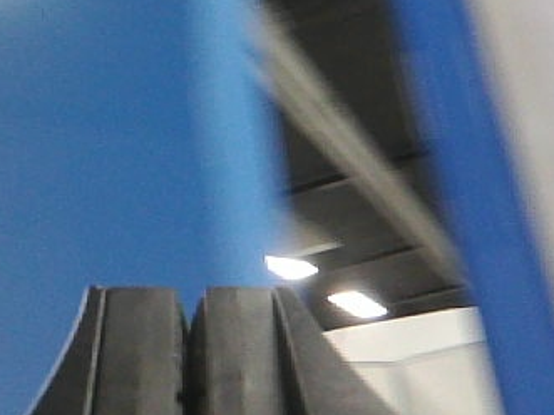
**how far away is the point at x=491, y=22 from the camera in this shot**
735 mm

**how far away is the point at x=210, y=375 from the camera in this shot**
101 mm

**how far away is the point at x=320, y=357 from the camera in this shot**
105 mm

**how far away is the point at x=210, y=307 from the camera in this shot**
112 mm

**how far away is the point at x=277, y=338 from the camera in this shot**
107 mm

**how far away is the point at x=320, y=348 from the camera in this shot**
108 mm

